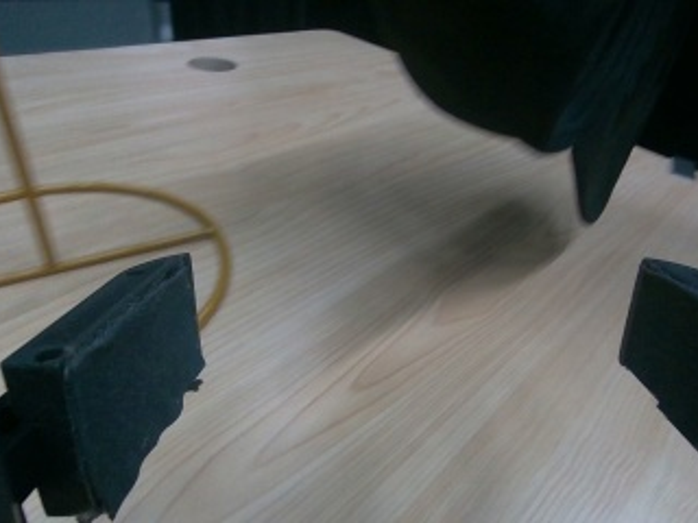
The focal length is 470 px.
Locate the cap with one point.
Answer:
(546, 66)

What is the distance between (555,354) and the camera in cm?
22.0

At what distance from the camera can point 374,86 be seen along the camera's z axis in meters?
0.51

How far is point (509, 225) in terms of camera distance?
0.31 m

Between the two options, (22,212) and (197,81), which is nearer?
(22,212)

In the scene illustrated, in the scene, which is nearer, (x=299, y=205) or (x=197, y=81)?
(x=299, y=205)

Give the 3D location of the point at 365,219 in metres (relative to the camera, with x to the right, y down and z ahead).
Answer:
(0.010, -0.027, 0.295)

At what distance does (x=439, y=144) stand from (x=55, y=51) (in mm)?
1629

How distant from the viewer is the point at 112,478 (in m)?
0.07

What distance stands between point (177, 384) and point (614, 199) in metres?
0.37

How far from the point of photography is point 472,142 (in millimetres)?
416

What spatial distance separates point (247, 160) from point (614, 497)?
11.29 inches

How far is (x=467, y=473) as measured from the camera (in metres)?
0.17

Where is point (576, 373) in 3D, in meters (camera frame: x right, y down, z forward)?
(0.104, 0.051, 0.212)

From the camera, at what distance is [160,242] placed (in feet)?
0.81

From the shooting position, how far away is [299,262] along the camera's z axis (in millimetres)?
253

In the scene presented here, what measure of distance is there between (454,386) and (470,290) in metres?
0.07
